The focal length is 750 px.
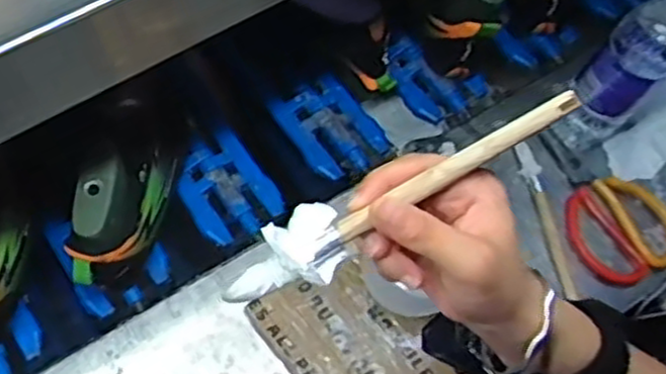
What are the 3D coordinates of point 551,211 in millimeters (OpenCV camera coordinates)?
(211, 24, 797)

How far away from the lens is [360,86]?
88.2cm

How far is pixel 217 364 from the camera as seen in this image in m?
0.676

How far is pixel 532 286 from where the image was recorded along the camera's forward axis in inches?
15.80

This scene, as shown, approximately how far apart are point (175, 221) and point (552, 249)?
42.5cm

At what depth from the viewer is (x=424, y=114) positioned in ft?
2.987

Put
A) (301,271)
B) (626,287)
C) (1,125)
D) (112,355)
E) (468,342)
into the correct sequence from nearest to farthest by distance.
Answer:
(301,271) < (468,342) < (112,355) < (1,125) < (626,287)

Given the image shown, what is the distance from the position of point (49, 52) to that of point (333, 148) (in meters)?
0.328

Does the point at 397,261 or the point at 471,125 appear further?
the point at 471,125

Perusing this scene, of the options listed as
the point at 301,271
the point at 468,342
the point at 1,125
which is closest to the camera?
the point at 301,271

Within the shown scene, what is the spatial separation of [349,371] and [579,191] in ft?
1.071

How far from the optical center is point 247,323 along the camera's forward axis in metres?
0.690

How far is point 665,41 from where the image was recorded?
29.48 inches

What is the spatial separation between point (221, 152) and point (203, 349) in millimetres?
233

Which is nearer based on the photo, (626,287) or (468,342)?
(468,342)

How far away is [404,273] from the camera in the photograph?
390 millimetres

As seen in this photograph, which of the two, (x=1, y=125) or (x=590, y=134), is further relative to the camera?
(x=590, y=134)

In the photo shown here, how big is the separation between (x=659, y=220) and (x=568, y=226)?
9.2 cm

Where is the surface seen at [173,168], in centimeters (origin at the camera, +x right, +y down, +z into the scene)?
(-16.9, -2.0, 77.5)

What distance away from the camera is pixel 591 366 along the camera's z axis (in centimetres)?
41.8

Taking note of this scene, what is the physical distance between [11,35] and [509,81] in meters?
0.848

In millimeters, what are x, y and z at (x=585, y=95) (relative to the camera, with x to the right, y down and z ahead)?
(250, -94, 814)

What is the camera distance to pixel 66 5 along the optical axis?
1.204 ft
